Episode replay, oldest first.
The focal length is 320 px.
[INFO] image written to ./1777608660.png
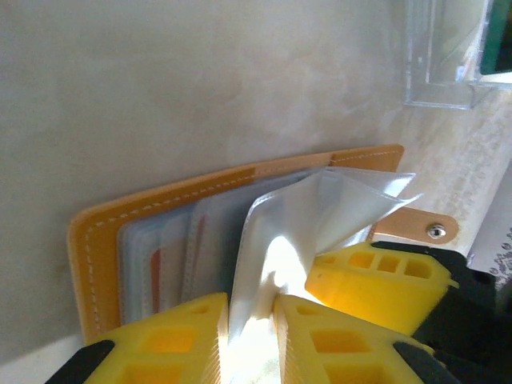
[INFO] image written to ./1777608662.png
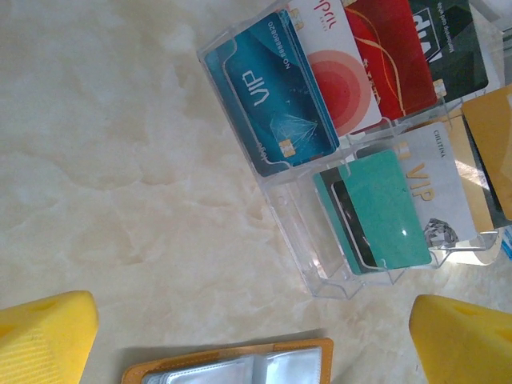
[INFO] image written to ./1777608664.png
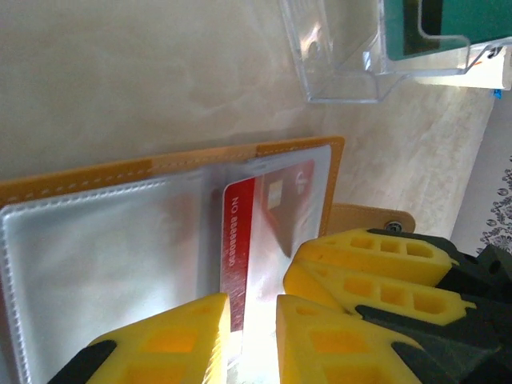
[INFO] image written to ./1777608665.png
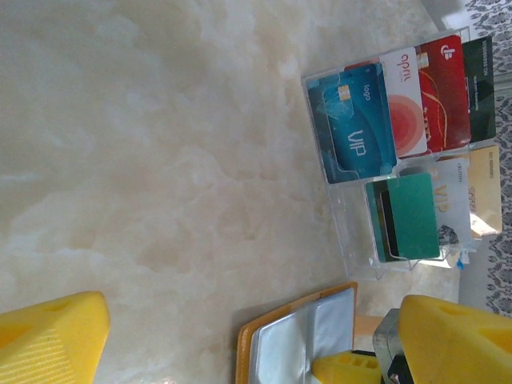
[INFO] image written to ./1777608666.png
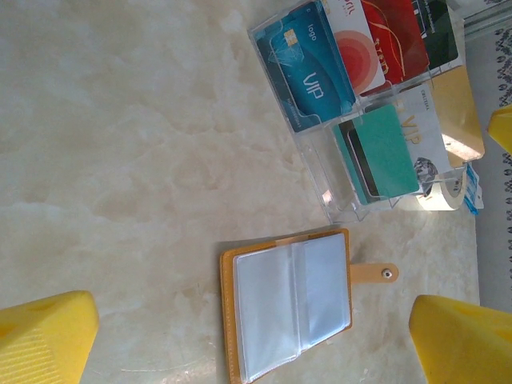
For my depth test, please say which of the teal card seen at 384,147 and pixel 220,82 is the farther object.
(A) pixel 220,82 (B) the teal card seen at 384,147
(B)
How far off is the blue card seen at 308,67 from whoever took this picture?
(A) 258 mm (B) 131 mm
(A)
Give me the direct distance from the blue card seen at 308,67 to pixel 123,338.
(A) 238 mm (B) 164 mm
(A)
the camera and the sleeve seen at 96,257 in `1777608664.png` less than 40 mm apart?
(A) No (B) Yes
(A)
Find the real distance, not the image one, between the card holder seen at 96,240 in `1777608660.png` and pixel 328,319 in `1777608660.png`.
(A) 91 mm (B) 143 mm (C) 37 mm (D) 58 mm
(D)
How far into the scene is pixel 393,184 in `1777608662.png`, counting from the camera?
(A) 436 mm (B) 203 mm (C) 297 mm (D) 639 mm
(B)
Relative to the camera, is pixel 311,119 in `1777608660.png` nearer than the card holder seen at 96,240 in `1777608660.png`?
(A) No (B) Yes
(A)
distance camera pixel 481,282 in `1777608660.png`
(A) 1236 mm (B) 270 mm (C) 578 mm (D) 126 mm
(D)
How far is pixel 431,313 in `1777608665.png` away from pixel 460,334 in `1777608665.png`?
11 mm
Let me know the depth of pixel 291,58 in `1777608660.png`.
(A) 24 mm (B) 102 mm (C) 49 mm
(B)
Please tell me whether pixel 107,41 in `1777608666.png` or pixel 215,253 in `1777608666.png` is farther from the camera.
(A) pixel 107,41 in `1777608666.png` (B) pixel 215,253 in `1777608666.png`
(B)
